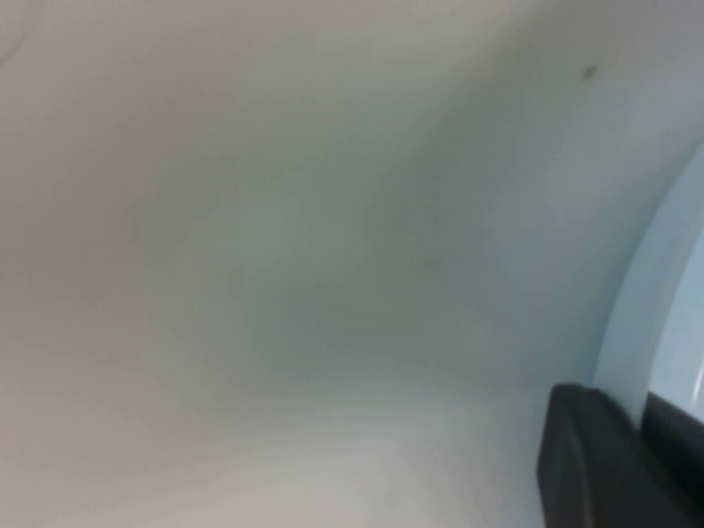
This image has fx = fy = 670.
Looking through the camera, the surface at (x=679, y=506) is about 7.8 centimetres away.
The surface at (x=561, y=380) is at a depth of 16.0 centimetres.
The distance between the lens and the surface at (x=620, y=490) is 8.1 centimetres.
